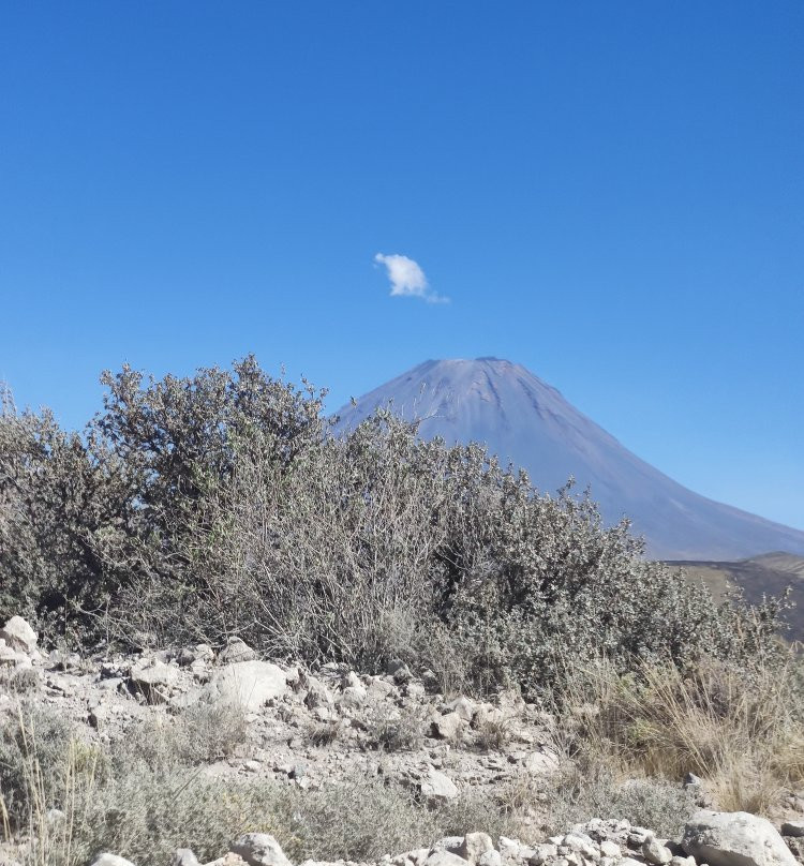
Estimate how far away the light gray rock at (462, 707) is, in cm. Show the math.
Opposite edges: (447, 704), (472, 719)
Physical span ≈ 19.4 cm
Span in the image = √((472 − 447)² + (719 − 704)²) = 29 px
Focal length ≈ 790 px
Depth = focal length × physical span / span in the image = 790 × 19.4 / 29 = 528.5 cm
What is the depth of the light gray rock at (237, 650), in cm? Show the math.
Opposite edges: (217, 657), (257, 657)
Physical span ≈ 31.8 cm
Span in the image = 257 − 217 = 40 px
Depth = focal length × physical span / span in the image = 790 × 31.8 / 40 = 628.0 cm
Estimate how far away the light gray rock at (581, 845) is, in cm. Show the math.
Opposite edges: (564, 838), (600, 857)
Physical span ≈ 17.2 cm
Span in the image = √((600 − 564)² + (857 − 838)²) = 41 px
Depth = focal length × physical span / span in the image = 790 × 17.2 / 41 = 331.4 cm
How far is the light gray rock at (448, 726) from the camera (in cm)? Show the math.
Opposite edges: (430, 726), (464, 726)
Physical span ≈ 22.2 cm
Span in the image = 464 − 430 = 34 px
Depth = focal length × physical span / span in the image = 790 × 22.2 / 34 = 515.8 cm
